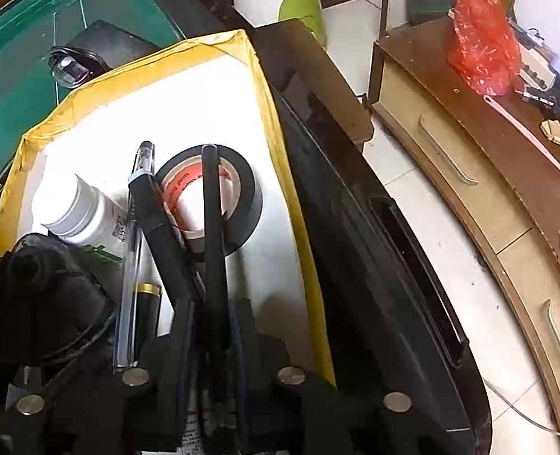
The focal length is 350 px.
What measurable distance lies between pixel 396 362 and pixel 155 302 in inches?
4.81

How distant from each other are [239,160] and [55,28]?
1.238 feet

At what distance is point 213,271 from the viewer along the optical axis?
125 mm

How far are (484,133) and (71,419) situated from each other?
843 millimetres

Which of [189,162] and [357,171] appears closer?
[189,162]

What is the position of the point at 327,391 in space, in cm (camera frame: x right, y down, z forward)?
(1.3, 3.9, 7.6)

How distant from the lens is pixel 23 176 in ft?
0.644

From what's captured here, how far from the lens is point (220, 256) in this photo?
130 millimetres

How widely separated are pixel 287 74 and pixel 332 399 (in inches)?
9.09

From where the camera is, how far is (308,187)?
198 millimetres

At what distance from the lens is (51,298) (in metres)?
0.128

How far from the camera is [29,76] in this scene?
28.4 centimetres

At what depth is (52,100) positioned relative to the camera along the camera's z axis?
25.9 cm

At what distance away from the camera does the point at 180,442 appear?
2.51 inches

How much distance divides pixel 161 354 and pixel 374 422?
59 mm

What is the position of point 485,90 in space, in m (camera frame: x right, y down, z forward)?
(0.522, -0.320, 0.691)

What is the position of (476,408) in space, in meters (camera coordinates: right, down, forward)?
(0.111, 0.095, 0.146)

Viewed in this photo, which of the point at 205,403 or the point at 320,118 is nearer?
the point at 205,403

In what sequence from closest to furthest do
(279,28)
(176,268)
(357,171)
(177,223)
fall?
1. (176,268)
2. (177,223)
3. (357,171)
4. (279,28)

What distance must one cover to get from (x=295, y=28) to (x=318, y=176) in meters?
0.590

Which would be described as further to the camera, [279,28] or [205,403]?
[279,28]

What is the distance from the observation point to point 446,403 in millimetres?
144

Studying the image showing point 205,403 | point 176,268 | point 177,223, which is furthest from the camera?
point 177,223
